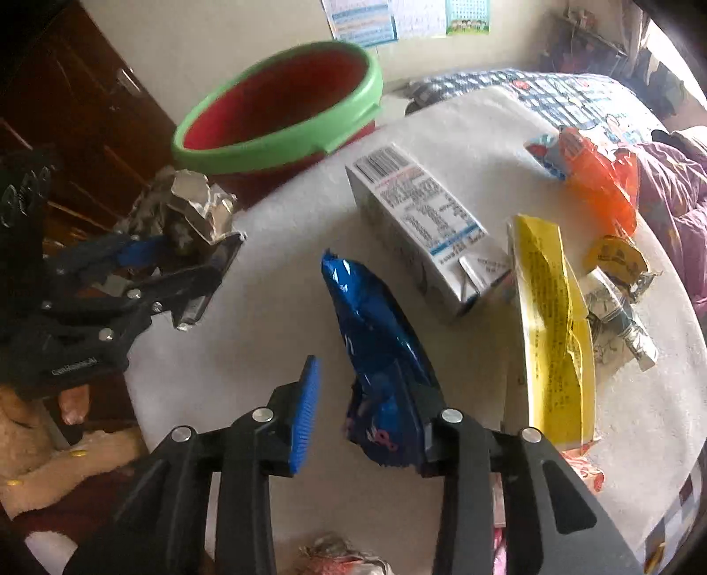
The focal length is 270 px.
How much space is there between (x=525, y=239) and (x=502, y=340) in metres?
0.068

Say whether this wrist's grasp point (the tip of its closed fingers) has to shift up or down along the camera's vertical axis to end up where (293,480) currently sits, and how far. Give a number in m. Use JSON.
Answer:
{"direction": "down", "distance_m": 0.080}

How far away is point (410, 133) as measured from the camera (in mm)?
208

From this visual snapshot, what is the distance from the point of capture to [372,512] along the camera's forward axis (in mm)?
129

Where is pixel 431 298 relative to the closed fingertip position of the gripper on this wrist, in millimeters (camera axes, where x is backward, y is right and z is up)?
(-17, 42, 36)

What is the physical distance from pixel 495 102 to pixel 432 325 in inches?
10.11

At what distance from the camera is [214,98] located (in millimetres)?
251

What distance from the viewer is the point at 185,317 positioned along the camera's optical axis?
132 millimetres

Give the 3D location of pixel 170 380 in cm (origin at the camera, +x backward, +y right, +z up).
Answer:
(-17.9, -15.1, -6.7)

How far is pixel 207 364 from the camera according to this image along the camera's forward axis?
0.177 metres

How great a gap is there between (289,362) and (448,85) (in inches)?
38.11

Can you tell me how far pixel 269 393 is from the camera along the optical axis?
0.535 ft

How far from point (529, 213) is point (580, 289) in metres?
0.069

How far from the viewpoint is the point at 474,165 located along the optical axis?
18.7 centimetres

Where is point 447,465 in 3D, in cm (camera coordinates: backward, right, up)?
(-6.2, 2.6, -4.6)

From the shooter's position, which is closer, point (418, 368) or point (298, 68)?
point (418, 368)

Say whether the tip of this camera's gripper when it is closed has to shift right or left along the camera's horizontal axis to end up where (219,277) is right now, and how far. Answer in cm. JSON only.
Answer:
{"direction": "left", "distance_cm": 6.9}

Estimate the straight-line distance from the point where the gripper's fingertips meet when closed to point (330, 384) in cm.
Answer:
3.6

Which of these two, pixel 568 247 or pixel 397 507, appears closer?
pixel 397 507

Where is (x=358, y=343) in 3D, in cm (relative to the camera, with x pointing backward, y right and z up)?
(-12.8, 0.2, -2.1)

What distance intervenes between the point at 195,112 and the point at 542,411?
1.392 ft

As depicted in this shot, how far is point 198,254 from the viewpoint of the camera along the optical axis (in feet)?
0.392

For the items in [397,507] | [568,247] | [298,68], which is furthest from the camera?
[298,68]

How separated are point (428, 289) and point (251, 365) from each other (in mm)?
124

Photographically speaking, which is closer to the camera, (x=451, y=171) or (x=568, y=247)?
(x=568, y=247)

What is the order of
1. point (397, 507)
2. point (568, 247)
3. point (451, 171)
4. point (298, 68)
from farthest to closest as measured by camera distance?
1. point (298, 68)
2. point (451, 171)
3. point (568, 247)
4. point (397, 507)

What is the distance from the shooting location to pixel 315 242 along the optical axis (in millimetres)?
189
